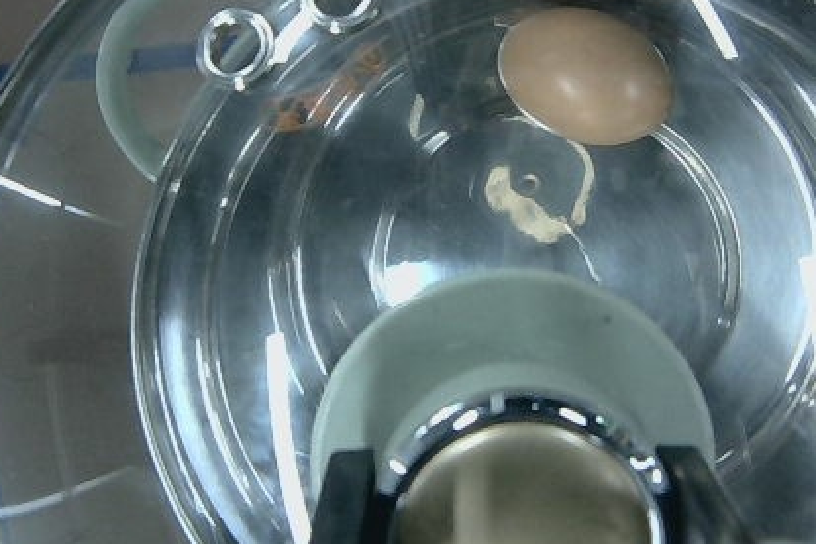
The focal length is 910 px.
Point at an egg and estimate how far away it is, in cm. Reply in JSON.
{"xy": [579, 71], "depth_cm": 27.0}
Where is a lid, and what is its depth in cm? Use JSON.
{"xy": [281, 107], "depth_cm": 24.9}
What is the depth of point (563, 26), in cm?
26.3
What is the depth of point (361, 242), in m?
0.291
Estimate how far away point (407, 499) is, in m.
0.138
